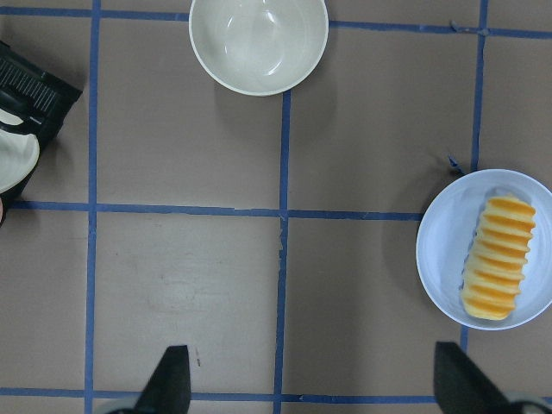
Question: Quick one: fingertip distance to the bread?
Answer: 39.7 centimetres

